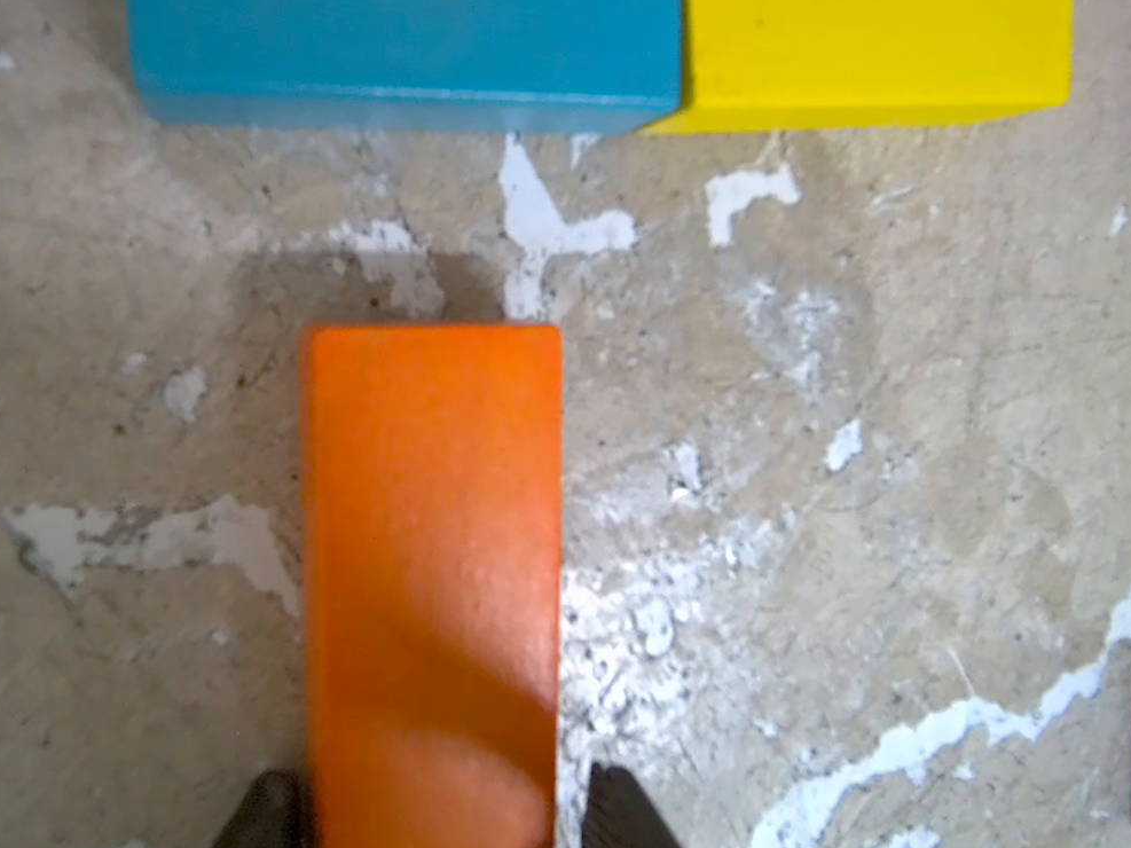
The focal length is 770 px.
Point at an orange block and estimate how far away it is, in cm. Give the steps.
Pixel: (432, 407)
Edges: (307, 702), (555, 702)
Apparent span = 555 - 307 = 248 px
Actual span ≈ 2.7 cm
Depth = focal length × actual span / apparent span = 770 × 2.7 / 248 = 8.4 cm
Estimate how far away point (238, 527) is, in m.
0.093
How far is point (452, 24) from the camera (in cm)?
8.1
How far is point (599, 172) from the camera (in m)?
0.103
